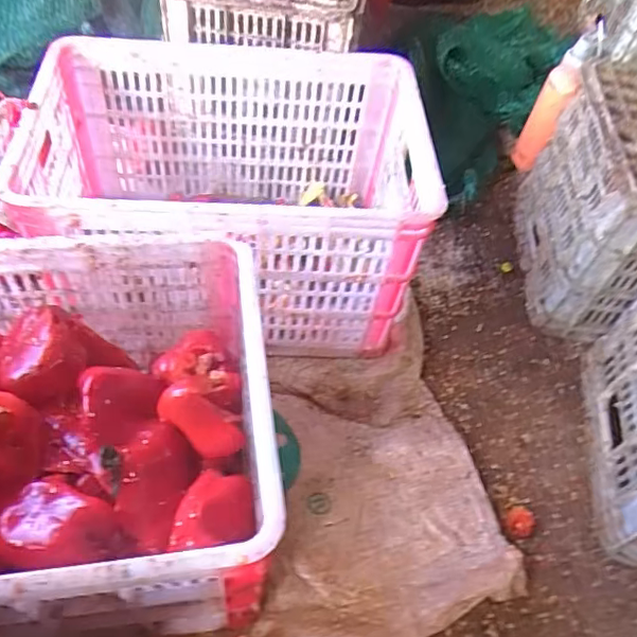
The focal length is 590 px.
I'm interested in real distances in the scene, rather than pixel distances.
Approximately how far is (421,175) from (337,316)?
0.216 meters

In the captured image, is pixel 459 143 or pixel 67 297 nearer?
pixel 67 297

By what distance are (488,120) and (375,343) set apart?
0.709m

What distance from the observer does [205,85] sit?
91.7 centimetres

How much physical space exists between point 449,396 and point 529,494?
0.171m

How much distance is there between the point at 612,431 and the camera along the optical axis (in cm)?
83.3

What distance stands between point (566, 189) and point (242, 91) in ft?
1.774

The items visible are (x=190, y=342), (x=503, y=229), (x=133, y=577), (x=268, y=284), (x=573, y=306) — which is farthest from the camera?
(x=503, y=229)

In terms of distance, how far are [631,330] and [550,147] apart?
1.269 ft

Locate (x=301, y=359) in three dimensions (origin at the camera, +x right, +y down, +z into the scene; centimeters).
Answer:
(-2.6, 6.2, 87.7)

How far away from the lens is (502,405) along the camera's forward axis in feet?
2.925

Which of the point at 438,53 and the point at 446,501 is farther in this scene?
the point at 438,53

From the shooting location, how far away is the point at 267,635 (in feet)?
2.122

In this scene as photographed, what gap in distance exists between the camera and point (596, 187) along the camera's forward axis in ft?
2.923

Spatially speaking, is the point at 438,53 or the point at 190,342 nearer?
the point at 190,342

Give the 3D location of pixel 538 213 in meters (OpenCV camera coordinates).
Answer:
(0.381, -0.181, 1.070)

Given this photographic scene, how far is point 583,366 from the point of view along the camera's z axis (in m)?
0.948

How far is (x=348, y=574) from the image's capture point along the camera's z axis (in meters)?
0.705

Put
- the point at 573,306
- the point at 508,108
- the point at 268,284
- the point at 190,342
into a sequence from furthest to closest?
the point at 508,108
the point at 573,306
the point at 268,284
the point at 190,342

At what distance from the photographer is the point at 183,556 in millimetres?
423

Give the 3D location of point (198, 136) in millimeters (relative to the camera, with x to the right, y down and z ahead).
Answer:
(-196, -295, 967)

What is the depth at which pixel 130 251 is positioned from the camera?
2.021 ft

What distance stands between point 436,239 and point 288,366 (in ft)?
1.306
